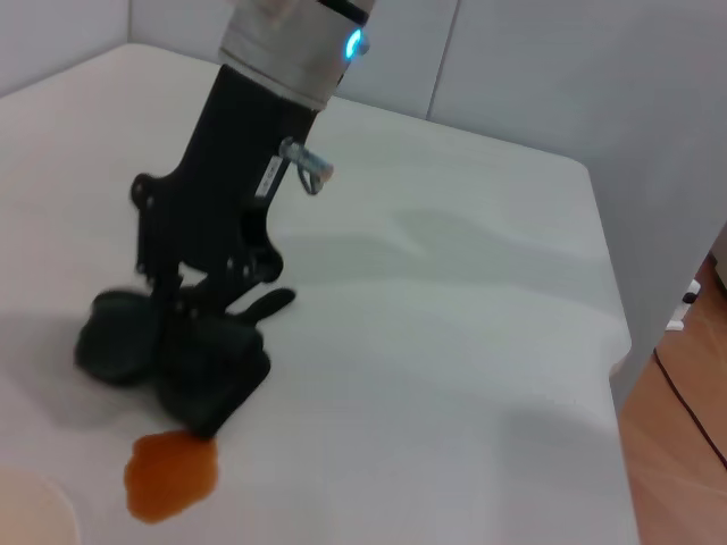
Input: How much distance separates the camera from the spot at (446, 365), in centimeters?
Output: approximately 46.1 cm
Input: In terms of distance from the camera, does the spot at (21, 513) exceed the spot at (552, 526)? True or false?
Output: false
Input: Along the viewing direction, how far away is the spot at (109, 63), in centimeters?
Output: approximately 80.0 cm
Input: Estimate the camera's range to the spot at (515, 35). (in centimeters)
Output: approximately 79.9 cm
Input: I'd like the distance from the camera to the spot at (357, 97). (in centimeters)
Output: approximately 87.9 cm
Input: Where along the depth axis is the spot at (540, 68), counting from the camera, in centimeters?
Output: approximately 81.4 cm
